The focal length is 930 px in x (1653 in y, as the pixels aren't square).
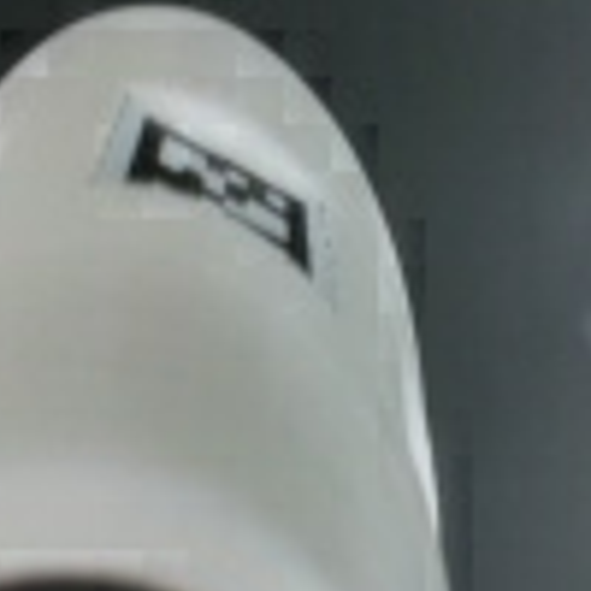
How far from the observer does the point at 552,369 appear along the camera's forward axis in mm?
265

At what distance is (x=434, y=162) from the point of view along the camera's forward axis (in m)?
0.260

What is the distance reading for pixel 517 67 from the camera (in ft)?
0.851

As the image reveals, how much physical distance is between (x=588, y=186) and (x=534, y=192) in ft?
0.052

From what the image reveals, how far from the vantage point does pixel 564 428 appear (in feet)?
0.874

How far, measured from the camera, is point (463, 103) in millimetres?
259

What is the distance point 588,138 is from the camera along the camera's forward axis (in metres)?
0.262

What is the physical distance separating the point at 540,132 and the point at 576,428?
0.050m

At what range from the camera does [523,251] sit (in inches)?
10.34

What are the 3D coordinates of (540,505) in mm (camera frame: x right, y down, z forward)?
(72, 35, 267)

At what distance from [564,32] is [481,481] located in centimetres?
7.6

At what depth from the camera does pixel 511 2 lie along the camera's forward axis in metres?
0.258

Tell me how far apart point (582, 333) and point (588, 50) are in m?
0.046

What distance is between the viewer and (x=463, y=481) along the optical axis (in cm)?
26.6

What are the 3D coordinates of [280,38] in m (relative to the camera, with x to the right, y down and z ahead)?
(-0.004, -0.039, 0.256)

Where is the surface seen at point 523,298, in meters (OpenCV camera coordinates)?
(0.065, 0.000, 0.263)
